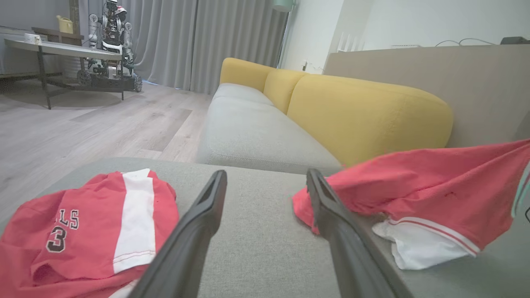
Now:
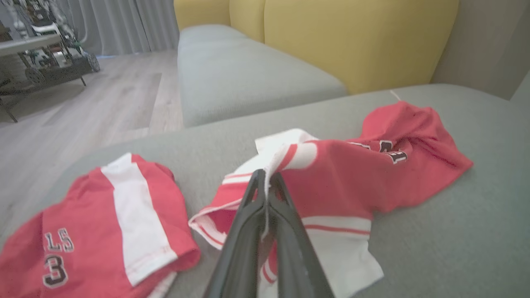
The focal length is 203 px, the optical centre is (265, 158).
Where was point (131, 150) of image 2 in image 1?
[149, 167]
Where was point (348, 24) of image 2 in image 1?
[357, 121]
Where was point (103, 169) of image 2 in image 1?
[124, 174]
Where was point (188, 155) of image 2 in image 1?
[193, 185]
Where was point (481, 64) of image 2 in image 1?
hidden
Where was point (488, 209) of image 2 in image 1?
out of view
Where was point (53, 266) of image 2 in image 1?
[58, 236]
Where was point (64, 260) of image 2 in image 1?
[67, 235]
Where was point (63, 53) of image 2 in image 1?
[116, 68]
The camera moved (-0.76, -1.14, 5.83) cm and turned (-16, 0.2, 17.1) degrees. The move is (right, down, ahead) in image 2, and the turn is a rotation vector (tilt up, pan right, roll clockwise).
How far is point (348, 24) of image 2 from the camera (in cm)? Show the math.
Same point in image 1: (357, 121)
Lens distortion: small
With the camera's turn undone = (357, 121) rotated by (16, -0.2, -17.1) degrees = (341, 29)
Parallax in x = 341 − 348 = -7 px, too small to triangulate
Estimated depth ≈ 68.4 cm
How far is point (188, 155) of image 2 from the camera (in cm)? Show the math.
Same point in image 1: (193, 185)
Lens distortion: small
With the camera's turn undone = (193, 185) rotated by (16, -0.2, -17.1) degrees = (196, 149)
Parallax in x = 196 − 188 = 8 px, too small to triangulate
Estimated depth ≈ 33.3 cm
